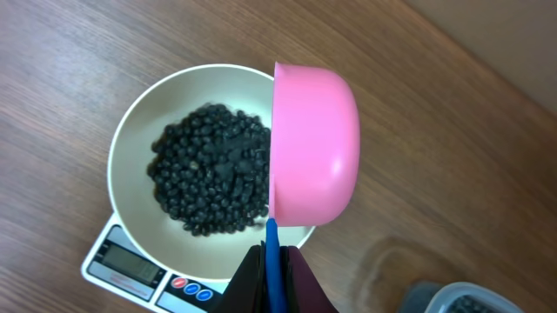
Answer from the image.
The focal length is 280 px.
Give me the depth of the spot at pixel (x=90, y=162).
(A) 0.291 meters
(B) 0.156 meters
A
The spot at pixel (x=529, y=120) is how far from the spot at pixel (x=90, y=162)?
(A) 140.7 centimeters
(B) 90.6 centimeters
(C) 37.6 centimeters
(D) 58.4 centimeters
D
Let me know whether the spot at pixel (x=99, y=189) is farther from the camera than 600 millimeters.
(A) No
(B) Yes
A
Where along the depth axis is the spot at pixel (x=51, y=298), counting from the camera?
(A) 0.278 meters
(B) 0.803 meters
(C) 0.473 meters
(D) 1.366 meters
A
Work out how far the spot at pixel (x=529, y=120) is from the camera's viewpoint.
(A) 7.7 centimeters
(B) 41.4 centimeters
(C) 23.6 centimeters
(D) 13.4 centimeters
B
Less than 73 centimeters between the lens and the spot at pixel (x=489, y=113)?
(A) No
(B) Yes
B
